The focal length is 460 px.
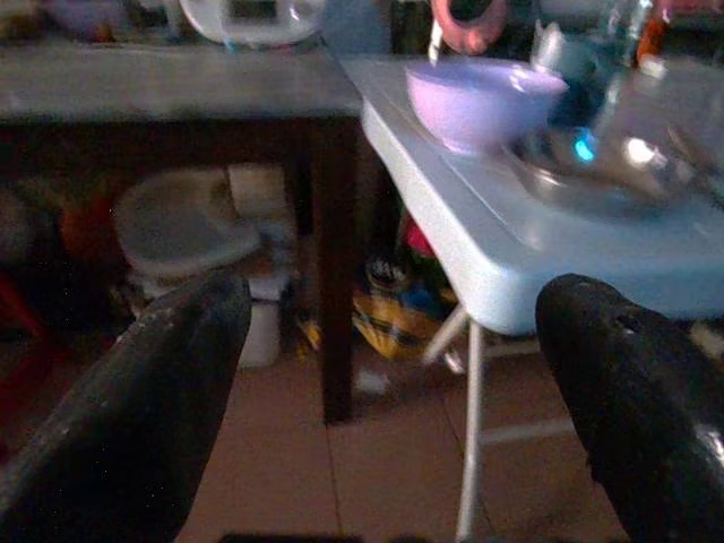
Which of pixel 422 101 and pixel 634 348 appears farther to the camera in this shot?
pixel 422 101

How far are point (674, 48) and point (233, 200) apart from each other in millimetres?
975

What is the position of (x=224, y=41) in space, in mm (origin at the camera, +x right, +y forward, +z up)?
(-259, 837, 412)

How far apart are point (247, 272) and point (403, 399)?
446mm

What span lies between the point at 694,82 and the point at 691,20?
0.547ft

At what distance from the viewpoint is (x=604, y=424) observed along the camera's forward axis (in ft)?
0.241

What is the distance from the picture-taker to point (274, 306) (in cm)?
99.9

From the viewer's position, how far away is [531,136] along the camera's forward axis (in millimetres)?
393

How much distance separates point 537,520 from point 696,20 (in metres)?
0.981

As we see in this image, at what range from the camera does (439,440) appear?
959 millimetres

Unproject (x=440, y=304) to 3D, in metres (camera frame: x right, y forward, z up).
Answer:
(0.158, 0.996, -0.078)

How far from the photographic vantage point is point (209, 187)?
120.3 cm

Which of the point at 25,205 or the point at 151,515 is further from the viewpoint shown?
the point at 25,205

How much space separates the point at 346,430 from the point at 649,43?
3.165 feet

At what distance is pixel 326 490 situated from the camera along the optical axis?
874mm

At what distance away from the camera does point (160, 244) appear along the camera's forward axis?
0.995 metres

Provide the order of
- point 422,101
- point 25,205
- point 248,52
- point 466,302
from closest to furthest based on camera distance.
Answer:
point 466,302 → point 422,101 → point 248,52 → point 25,205

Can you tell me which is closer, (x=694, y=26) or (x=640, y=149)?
(x=640, y=149)

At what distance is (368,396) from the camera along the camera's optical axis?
1.041m

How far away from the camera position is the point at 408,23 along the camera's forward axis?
1.011 metres

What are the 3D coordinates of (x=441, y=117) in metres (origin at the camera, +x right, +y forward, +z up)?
(0.066, 0.407, 0.133)

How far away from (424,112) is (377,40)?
2.410ft

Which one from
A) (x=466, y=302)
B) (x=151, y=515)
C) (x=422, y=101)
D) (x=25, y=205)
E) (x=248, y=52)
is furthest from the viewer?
(x=25, y=205)
